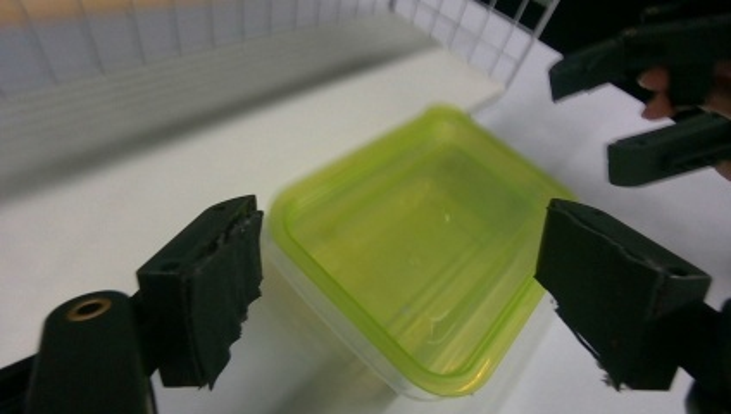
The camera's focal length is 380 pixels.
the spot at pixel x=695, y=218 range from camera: 31.7 cm.
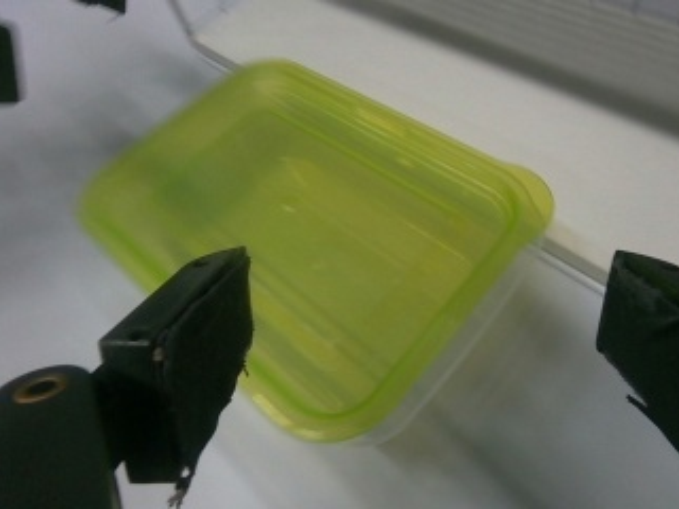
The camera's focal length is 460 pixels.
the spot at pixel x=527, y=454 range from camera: 15.1 cm.
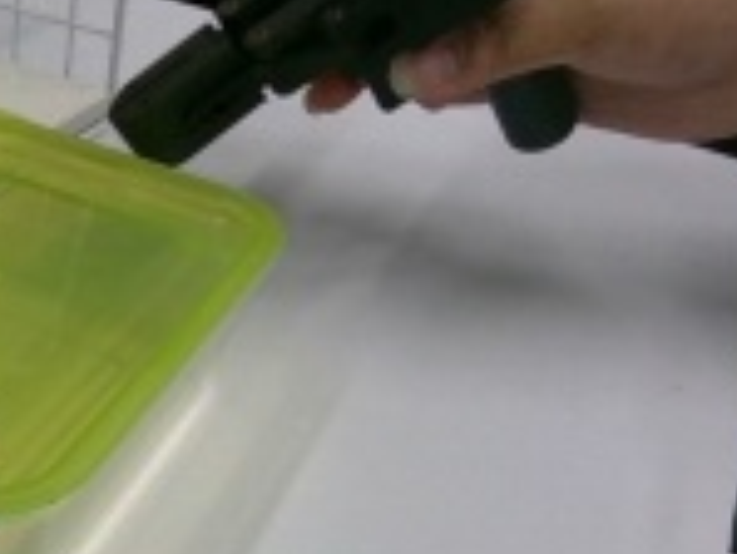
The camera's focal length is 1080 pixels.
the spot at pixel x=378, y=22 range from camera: 29.8 cm.
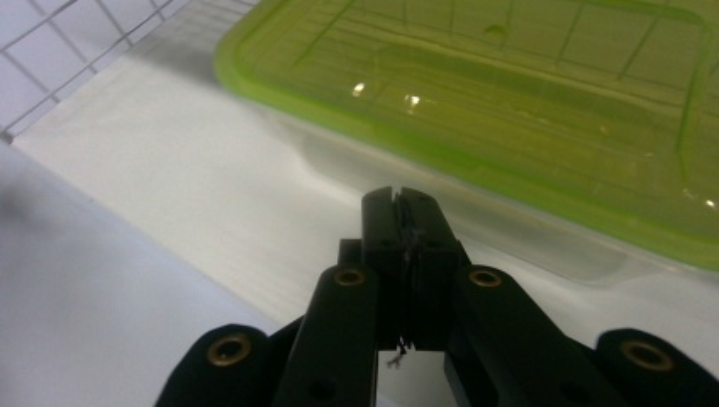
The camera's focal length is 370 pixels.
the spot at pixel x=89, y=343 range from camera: 13.7 cm.
